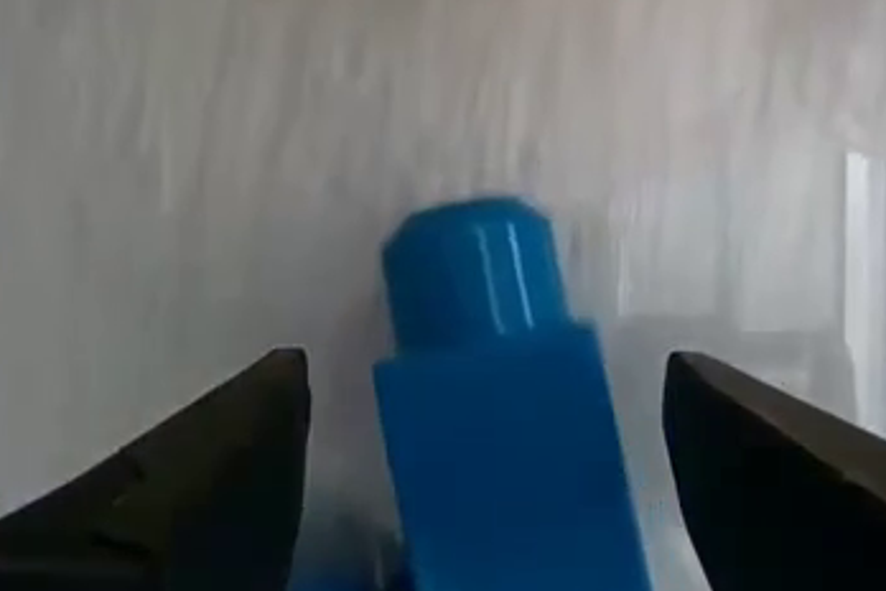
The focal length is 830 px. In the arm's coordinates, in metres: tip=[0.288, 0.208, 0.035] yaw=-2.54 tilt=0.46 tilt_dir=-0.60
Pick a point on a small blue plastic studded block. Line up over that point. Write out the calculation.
Small blue plastic studded block: pixel (492, 388)
Going straight down, the gripper lands at: (496, 384)
Gap right in the image ≈ -0.001 m
Gap up in the image ≈ -0.001 m
Image right, in the arm's axes = (cos(yaw), sin(yaw)) = (cos(-2.54), sin(-2.54)) = (-0.824, -0.566)
Image up, in the arm's axes = (-sin(yaw), cos(yaw)) = (0.566, -0.824)
Move = gap right * image right + gap up * image up = -0.001 * (-0.824, -0.566) + (-0.001) * (0.566, -0.824) = (0.000, 0.001) m
Target = tip + move = (0.288, 0.208) + (0.000, 0.001) = (0.288, 0.209) m
Distance to move = sqrt(0.000^2 + 0.001^2) = 0.001 m
Lined up before moving (within 0.02 m)? 0.001 < 0.02, so yes
